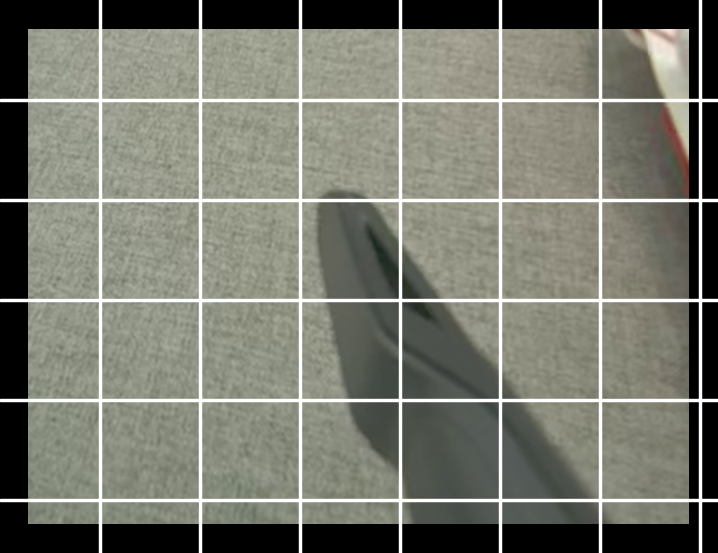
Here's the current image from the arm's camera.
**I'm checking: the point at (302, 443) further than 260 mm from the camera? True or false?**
False.

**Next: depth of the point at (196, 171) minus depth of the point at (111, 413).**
38 mm more distance.

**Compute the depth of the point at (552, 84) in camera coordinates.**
Roughly 238 mm.

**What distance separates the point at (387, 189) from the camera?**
Close to 204 mm.

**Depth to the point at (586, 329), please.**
Depth: 191 mm.

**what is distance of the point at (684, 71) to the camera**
About 209 mm from the camera.

